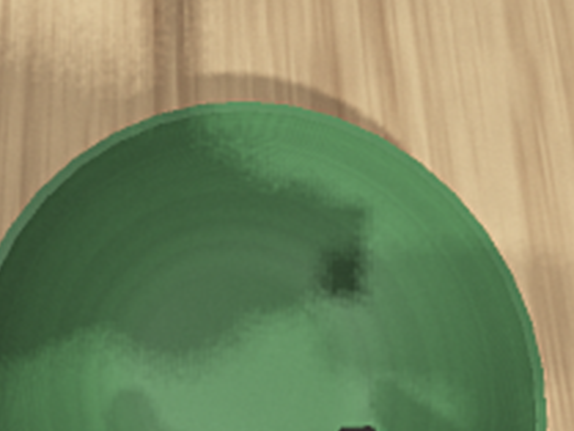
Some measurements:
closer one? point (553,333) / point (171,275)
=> point (171,275)
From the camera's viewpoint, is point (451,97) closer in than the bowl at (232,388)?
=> No
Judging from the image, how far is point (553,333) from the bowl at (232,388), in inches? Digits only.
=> 4.3
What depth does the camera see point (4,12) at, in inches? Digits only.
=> 8.6
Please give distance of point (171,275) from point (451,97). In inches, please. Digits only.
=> 4.7
